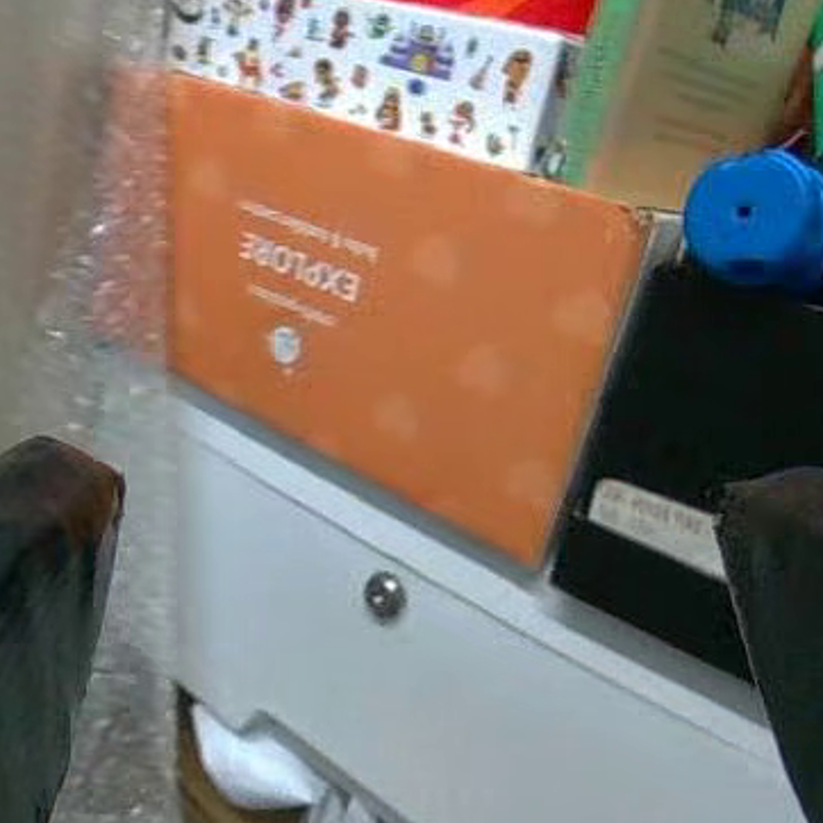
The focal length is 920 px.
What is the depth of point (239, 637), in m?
0.476
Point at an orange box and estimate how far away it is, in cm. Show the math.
Location: (394, 351)
Edges: (321, 452), (415, 143)
Apparent span = √((415 − 321)² + (452 − 143)²) = 323 px
Actual span ≈ 13.6 cm
Depth = focal length × actual span / apparent span = 920 × 13.6 / 323 = 38.7 cm
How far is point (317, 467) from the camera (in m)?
0.417
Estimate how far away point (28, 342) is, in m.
0.443
